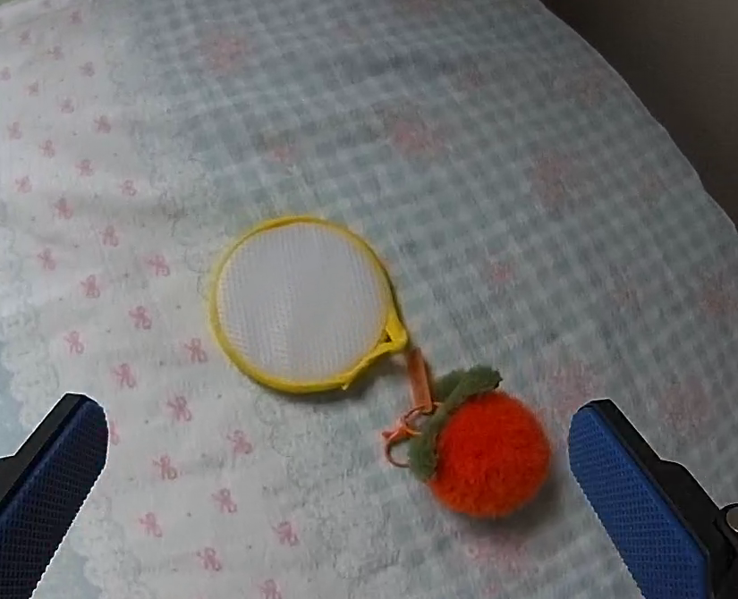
Along the camera's viewing axis, the fluffy orange pom-pom fruit at (486, 452) is 26.7 cm out.
Relative to the camera, pixel (362, 497) sits at a depth of 31.0 cm.
The photo places pixel (33, 106) at a depth of 34.6 cm.
The depth of the checked bedspread at (429, 126) is 38.5 cm.
Of pixel (123, 579) and pixel (581, 112), the camera is closer to pixel (123, 579).
From the camera, pixel (696, 472) is more distant than pixel (98, 562) by 5.8 cm.
From where the picture was taken, pixel (722, 87) is about 47.8 cm away.
Measured in 3D, the distance from the checked bedspread at (429, 126) to pixel (98, 562) is 36.9 cm.
